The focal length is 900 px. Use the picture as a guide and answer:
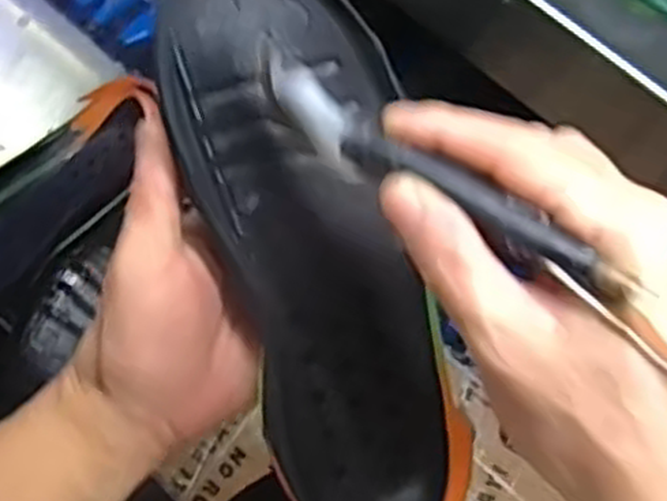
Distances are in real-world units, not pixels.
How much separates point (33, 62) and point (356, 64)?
22.09 inches

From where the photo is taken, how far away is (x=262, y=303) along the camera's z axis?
375 mm

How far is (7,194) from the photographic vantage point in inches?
29.71

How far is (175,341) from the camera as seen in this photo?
0.367 m

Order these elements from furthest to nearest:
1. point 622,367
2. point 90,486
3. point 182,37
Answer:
point 90,486 > point 182,37 > point 622,367

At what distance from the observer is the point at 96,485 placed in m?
0.385

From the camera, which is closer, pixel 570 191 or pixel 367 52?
pixel 570 191

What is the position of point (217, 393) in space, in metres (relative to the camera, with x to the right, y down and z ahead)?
(-0.049, 0.061, 0.385)

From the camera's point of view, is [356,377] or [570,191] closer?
[570,191]

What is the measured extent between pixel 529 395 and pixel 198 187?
0.164m

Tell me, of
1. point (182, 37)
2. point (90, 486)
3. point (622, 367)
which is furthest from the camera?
point (90, 486)

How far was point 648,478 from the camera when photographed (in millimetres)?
255

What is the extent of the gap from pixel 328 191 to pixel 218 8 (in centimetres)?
8.8

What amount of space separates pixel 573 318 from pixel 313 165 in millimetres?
152

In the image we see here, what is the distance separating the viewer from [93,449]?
37.7 centimetres

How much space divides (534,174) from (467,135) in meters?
0.027

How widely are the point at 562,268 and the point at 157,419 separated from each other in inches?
7.90

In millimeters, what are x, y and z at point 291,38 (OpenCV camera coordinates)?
(-17, -87, 366)

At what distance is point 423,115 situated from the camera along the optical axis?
29.1 cm

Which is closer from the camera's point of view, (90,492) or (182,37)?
(182,37)

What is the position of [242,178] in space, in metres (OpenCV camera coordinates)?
(-0.038, -0.030, 0.371)

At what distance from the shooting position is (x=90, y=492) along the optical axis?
385 millimetres

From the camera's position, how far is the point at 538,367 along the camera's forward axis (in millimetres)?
258
